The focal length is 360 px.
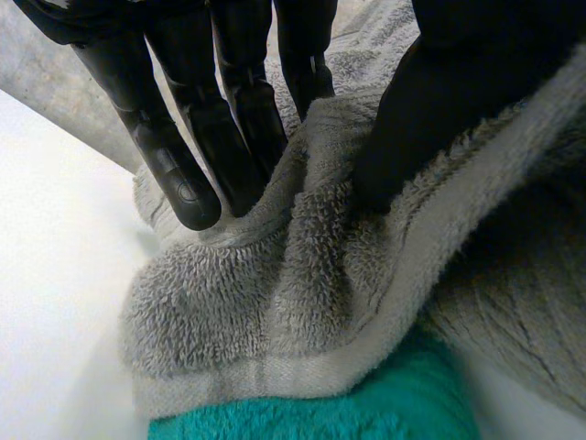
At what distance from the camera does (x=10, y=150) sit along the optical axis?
1.092 ft

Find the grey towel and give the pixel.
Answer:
[302,293]

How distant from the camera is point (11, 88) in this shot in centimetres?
41.9

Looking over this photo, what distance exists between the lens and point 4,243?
249 mm

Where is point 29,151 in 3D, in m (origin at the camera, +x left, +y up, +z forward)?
(0.259, 0.070, 0.349)

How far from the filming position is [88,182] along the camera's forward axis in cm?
37.2

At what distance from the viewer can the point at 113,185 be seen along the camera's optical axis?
400 mm

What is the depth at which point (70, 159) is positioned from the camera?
386mm

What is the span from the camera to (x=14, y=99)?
1.346 ft

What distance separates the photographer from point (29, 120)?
39.2cm
